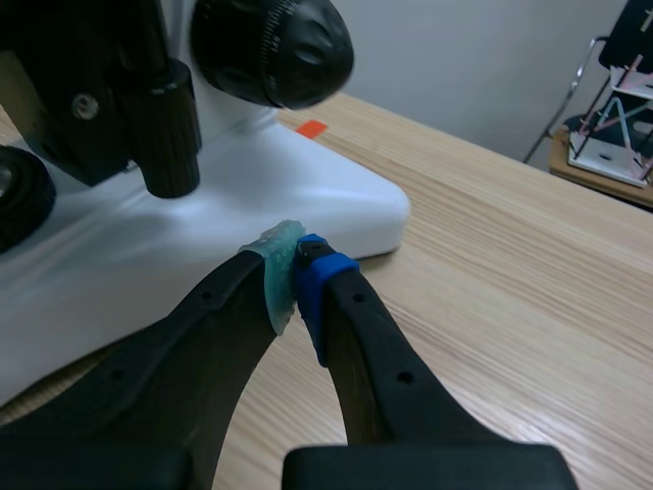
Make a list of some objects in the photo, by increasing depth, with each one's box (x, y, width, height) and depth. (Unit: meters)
1. white microscope: [0, 0, 409, 404], 0.141 m
2. orange tape: [296, 120, 32, 19], 0.365 m
3. white rack: [568, 132, 79, 56], 0.845 m

